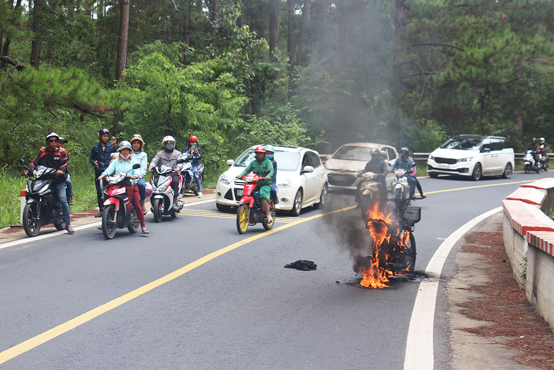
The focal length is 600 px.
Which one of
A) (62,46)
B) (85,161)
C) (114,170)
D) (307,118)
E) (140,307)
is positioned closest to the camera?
(140,307)

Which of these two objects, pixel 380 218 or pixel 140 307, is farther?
pixel 380 218

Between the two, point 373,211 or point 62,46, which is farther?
point 62,46

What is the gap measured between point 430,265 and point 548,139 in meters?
37.1

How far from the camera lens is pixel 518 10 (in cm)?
3216

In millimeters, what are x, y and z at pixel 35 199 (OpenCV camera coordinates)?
(-4200, 260, 10477)

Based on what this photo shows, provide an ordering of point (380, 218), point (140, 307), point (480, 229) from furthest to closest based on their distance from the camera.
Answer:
1. point (480, 229)
2. point (380, 218)
3. point (140, 307)

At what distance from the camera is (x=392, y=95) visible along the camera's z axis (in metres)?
22.9

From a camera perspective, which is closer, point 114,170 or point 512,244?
point 512,244

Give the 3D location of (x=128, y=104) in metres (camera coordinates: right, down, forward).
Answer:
(-4.46, -2.41, 18.05)

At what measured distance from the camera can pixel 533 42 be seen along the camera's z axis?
31672mm

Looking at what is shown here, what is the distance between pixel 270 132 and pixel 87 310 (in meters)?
20.6

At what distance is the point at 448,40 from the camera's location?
110 feet

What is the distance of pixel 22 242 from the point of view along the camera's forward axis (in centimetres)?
1000

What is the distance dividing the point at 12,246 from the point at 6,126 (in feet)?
33.7

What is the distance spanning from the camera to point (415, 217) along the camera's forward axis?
8.07 m

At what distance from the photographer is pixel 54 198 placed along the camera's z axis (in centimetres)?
1091

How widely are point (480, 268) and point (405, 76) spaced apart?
23.6m

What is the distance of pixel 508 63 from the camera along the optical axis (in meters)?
31.9

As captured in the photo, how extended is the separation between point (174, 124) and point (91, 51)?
19793 millimetres

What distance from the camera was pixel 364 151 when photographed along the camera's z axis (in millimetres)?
19109

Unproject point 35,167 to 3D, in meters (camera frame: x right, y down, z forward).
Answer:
(-4.30, -0.32, 10.73)

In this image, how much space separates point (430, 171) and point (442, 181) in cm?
168
